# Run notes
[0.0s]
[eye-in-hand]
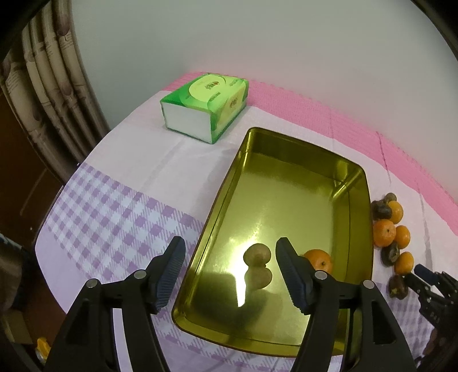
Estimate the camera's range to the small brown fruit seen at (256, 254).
Around 6.4 inches.
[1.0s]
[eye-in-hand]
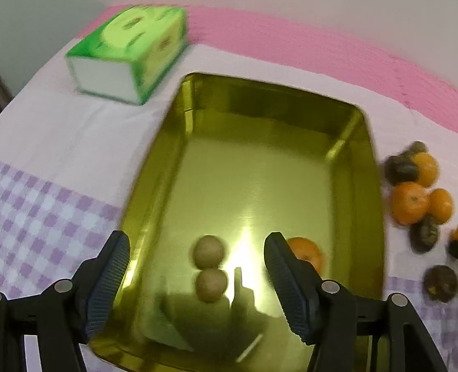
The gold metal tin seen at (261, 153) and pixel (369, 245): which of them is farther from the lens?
The gold metal tin seen at (261, 153).
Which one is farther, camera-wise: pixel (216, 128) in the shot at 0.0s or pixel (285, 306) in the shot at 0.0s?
I'd go with pixel (216, 128) in the shot at 0.0s.
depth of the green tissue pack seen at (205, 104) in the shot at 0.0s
It's roughly 8.6 inches from the lens.
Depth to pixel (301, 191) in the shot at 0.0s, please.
8.9 inches.
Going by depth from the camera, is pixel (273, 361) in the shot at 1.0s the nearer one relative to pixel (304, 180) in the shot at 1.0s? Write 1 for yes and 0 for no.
1
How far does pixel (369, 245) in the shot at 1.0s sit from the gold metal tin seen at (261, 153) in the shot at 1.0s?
About 5.0 inches, straight-line.
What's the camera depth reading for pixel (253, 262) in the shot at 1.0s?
Close to 7.5 inches.
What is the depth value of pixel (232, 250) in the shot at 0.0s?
Maybe 7.2 inches.
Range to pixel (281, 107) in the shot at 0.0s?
Looks like 13.2 inches.
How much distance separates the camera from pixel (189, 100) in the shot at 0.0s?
It's roughly 8.8 inches from the lens.
